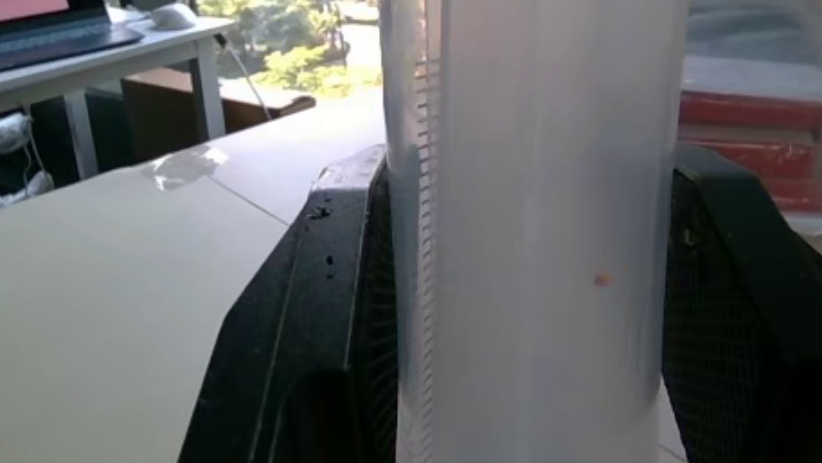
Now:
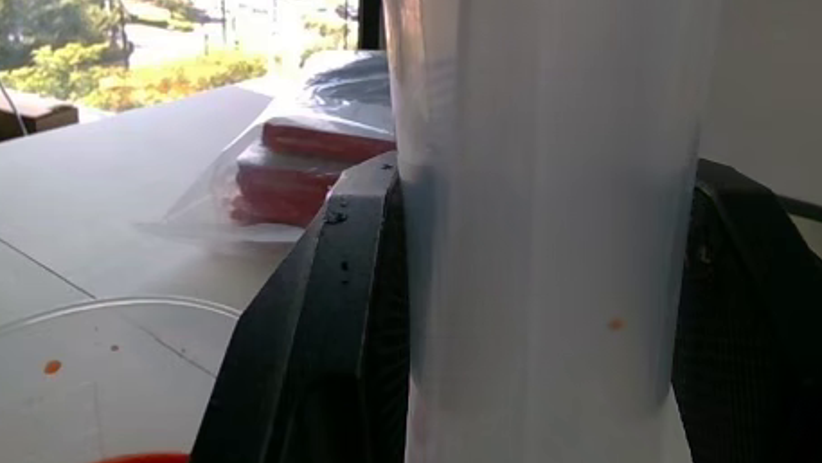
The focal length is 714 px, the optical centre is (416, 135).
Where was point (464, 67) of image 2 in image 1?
moved
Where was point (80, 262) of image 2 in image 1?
hidden
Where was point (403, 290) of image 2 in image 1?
on the gripper
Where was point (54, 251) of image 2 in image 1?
hidden
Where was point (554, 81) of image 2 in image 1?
moved
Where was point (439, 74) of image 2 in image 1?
moved
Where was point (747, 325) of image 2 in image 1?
on the gripper
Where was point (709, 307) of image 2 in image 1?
on the gripper
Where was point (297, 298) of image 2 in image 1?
on the gripper
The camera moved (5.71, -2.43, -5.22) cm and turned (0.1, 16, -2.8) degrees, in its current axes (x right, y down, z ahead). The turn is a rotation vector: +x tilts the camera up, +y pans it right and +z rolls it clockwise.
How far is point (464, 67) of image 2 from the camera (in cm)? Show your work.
Match in image 1: it moved, so can't triangulate
Depth by eye ≈ 7.1 cm
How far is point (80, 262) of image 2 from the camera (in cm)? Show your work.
Match in image 1: hidden, so can't triangulate
Depth by eye ≈ 43.4 cm
